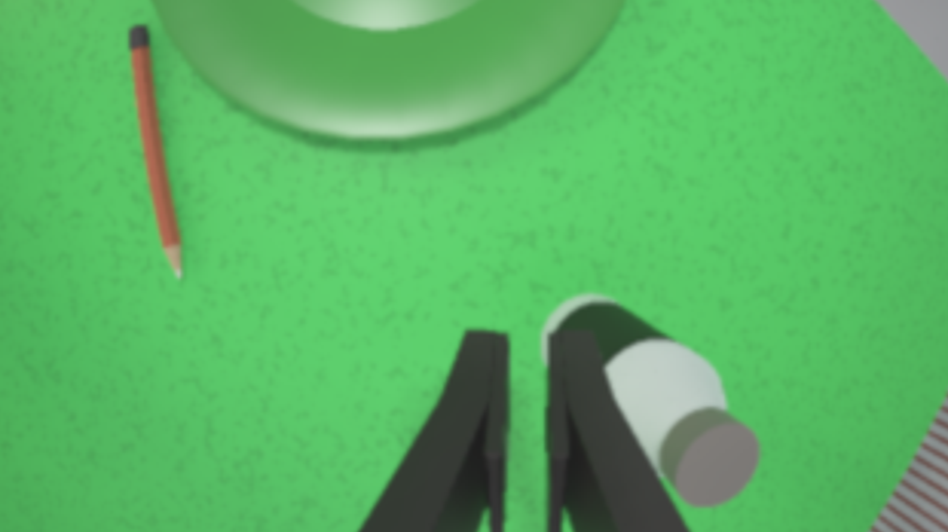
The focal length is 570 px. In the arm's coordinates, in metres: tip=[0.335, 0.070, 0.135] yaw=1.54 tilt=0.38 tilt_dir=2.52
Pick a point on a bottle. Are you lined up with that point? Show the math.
Bottle: pixel (668, 402)
Spot straight below the gripper: (452, 247)
Offset right in the image ≈ 0.059 m
Offset up in the image ≈ -0.035 m
Image right, in the arm's axes = (cos(yaw), sin(yaw)) = (cos(1.54), sin(1.54)) = (0.031, 1.000)
Image up, in the arm's axes = (-sin(yaw), cos(yaw)) = (-1.000, 0.031)
Move = offset right × image right + offset up × image up = 0.059 × (0.031, 1.000) + (-0.035) × (-1.000, 0.031) = (0.037, 0.058) m
New position = tip + move = (0.335, 0.070) + (0.037, 0.058) = (0.372, 0.128) m
Distance to move = √(0.037² + 0.058²) = 0.069 m
Lined up (within 0.02 m)? 0.069 ≥ 0.02, so no
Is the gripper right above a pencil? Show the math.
Pencil: pixel (154, 142)
Spot straight below the gripper: (452, 247)
Offset right in the image ≈ -0.143 m
Offset up in the image ≈ 0.054 m
Image right, in the arm's axes = (cos(yaw), sin(yaw)) = (cos(1.54), sin(1.54)) = (0.031, 1.000)
Image up, in the arm's axes = (-sin(yaw), cos(yaw)) = (-1.000, 0.031)
Move = offset right × image right + offset up × image up = -0.143 × (0.031, 1.000) + 0.054 × (-1.000, 0.031) = (-0.058, -0.141) m
New position = tip + move = (0.335, 0.070) + (-0.058, -0.141) = (0.277, -0.071) m
Distance to move = √((-0.058)² + (-0.141)²) = 0.152 m
Lined up (within 0.02 m)? 0.152 ≥ 0.02, so no
